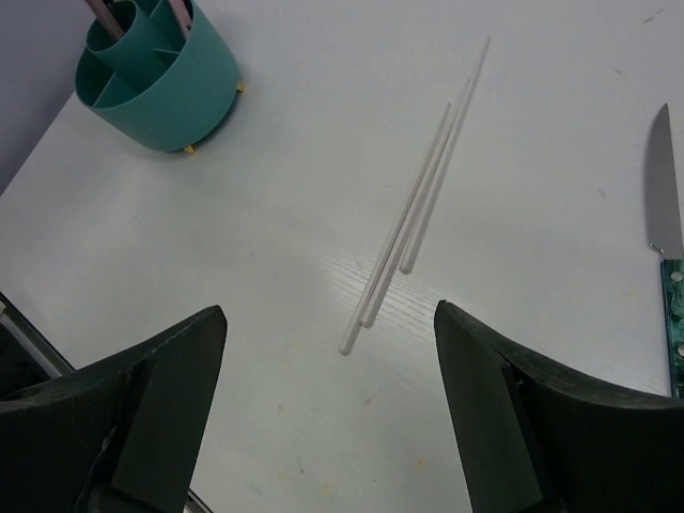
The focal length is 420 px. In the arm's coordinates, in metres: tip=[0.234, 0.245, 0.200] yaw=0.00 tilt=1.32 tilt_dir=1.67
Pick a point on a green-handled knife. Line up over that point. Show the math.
Green-handled knife: at (664, 224)
Spot straight below the gripper: (426, 381)
Offset right in the picture ≈ 0.168 m
Offset up in the picture ≈ 0.089 m
Picture right, in the arm's axes = (cos(yaw), sin(yaw)) = (cos(0.00), sin(0.00)) = (1.000, 0.000)
Picture up, in the arm's axes = (-sin(yaw), cos(yaw)) = (0.000, 1.000)
Move = offset right · picture right + offset up · picture up = 0.168 · (1.000, 0.000) + 0.089 · (0.000, 1.000) = (0.168, 0.089) m
Goal = tip + move = (0.234, 0.245) + (0.168, 0.089) = (0.402, 0.334) m
Distance to move = √(0.168² + 0.089²) = 0.190 m
Lined up before the move (within 0.02 m)? 0.190 ≥ 0.02, so no
